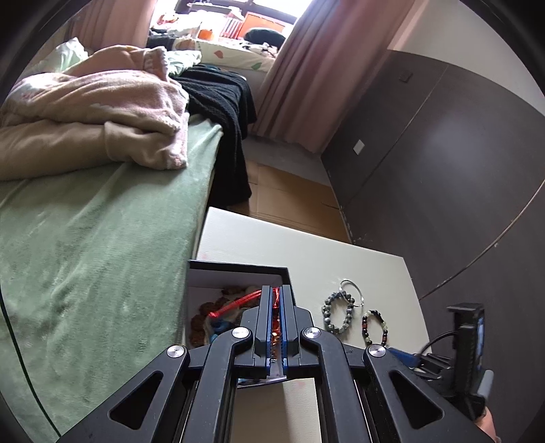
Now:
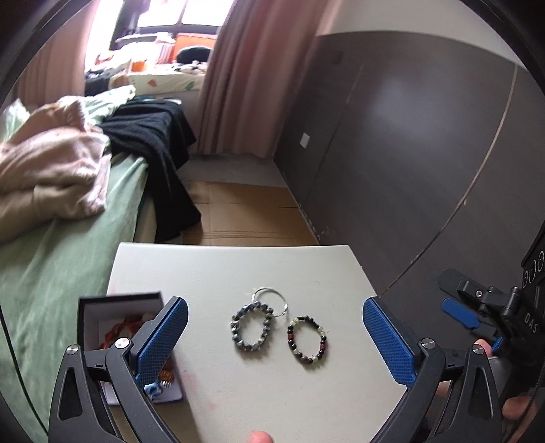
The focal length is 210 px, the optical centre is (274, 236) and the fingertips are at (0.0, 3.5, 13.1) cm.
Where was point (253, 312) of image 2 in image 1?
[338, 299]
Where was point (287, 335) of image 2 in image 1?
[362, 324]
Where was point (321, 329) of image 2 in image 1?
[384, 323]
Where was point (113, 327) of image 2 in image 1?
[219, 298]
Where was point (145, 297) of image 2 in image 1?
[257, 270]
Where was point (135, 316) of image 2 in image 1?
[237, 287]
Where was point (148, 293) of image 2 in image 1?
[266, 267]
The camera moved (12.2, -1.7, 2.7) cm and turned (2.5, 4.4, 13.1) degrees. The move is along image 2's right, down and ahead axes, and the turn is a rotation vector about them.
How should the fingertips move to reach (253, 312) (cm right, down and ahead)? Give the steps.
Match in image 1: (338, 299)
Lens distortion: too large to triangulate
Depth by eye ≈ 26.9 cm
Right of the camera ≈ -2.9 cm
Down from the camera ≈ 10.1 cm
Offset = (right, down, depth) - fingertips = (-2.9, 10.1, 26.9) - (0.0, 3.5, 13.1) = (-2.9, 6.6, 13.8) cm
Would closing now pinch that exact spot? no
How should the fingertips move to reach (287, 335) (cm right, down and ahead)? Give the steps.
Match in image 1: (362, 324)
Lens distortion: too large to triangulate
Depth by eye ≈ 25.7 cm
Right of the camera ≈ 1.7 cm
Down from the camera ≈ 13.0 cm
Offset = (right, down, depth) - fingertips = (1.7, 13.0, 25.7) - (0.0, 3.5, 13.1) = (1.7, 9.5, 12.6) cm
Would closing now pinch that exact spot? no
